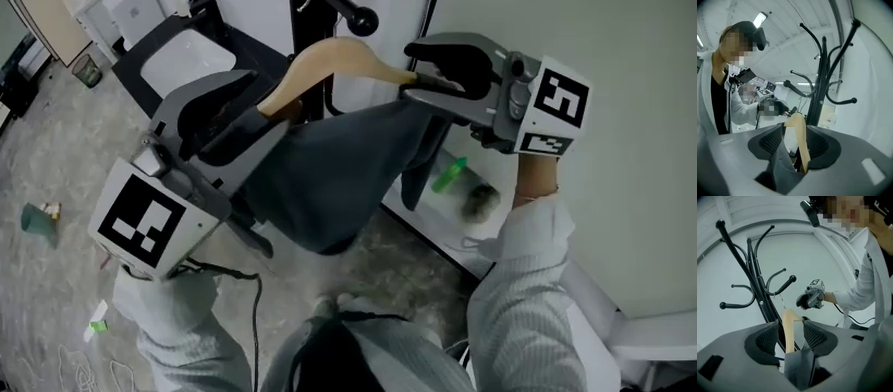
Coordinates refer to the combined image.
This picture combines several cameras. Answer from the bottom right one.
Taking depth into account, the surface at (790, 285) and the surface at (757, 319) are 19.6 inches apart.
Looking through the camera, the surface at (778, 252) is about 28.8 inches away.
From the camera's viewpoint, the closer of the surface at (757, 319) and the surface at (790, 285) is the surface at (757, 319).
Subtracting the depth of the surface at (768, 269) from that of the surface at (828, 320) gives 5.1 inches.
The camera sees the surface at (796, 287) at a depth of 28.4 inches.
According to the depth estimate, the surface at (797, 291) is 28.3 inches from the camera.
